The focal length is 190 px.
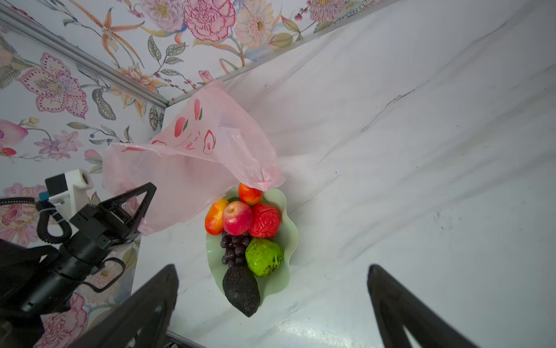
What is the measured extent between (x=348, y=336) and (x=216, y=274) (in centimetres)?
26.6

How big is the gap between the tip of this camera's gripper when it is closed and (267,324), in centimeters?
39.3

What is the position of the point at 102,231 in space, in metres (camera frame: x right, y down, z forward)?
(-0.246, 0.091, 0.283)

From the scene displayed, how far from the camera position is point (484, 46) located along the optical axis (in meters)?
0.328

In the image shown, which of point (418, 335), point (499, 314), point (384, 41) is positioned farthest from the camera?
point (384, 41)

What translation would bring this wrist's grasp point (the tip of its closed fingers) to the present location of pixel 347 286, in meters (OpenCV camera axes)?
(0.136, 0.150, 0.248)

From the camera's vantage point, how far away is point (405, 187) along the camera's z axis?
0.336m

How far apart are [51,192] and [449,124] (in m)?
0.647

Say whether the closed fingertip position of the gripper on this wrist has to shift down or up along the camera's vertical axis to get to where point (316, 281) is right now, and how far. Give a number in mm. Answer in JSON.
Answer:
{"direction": "down", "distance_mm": 157}

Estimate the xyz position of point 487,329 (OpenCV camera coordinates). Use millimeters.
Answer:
(283, 200, 253)

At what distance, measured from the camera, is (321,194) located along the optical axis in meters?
0.406

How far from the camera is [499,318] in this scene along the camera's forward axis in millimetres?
251

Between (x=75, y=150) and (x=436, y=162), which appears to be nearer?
(x=436, y=162)

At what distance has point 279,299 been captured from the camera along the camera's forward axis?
1.297 feet

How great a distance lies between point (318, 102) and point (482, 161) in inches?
11.86

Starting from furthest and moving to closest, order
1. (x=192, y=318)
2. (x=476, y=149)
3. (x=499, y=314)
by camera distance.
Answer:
(x=192, y=318), (x=476, y=149), (x=499, y=314)

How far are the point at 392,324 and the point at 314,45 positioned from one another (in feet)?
1.860

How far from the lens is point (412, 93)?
36.6 cm

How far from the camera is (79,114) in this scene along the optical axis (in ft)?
2.063

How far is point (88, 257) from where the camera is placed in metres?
0.288

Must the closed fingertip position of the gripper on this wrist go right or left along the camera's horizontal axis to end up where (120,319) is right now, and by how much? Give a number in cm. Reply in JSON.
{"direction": "left", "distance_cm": 4.7}

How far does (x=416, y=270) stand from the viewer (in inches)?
11.88

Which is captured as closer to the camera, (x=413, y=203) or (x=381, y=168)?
(x=413, y=203)

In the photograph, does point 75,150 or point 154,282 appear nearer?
point 154,282

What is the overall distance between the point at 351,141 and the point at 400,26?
25.2 centimetres

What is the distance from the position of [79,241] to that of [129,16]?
55.4 cm

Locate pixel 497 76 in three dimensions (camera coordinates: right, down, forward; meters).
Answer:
(0.364, -0.132, 0.310)
